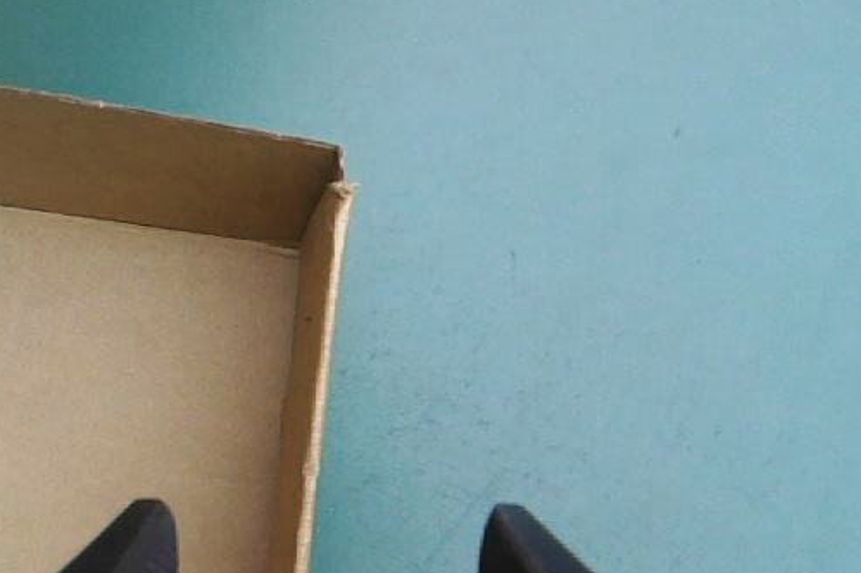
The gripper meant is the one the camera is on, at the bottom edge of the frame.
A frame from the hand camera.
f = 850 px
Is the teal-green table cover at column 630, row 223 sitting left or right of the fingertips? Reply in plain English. To grasp the teal-green table cover at column 630, row 223, the jaws have to slide right.
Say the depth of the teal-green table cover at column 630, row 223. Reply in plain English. The teal-green table cover at column 630, row 223 lies at roughly 342mm from the camera.
